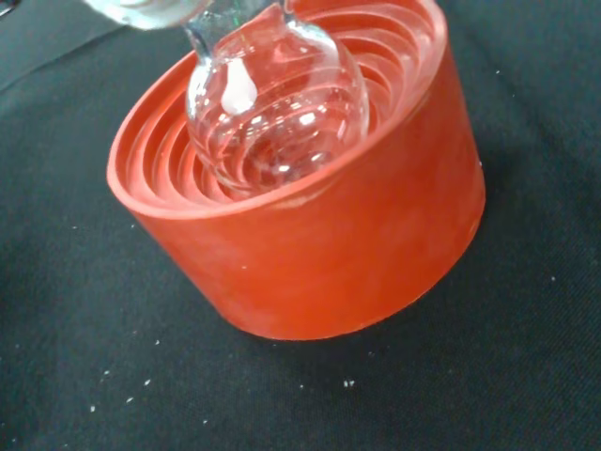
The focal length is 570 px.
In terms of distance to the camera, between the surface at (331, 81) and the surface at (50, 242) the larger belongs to the surface at (50, 242).
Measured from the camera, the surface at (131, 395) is 16.4cm away.
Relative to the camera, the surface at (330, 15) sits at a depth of 17.0cm.
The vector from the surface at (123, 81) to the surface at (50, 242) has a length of 12.2cm.
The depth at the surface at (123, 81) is 32.2cm.
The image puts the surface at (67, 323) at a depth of 19.7cm.
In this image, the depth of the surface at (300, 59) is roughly 14.5cm.
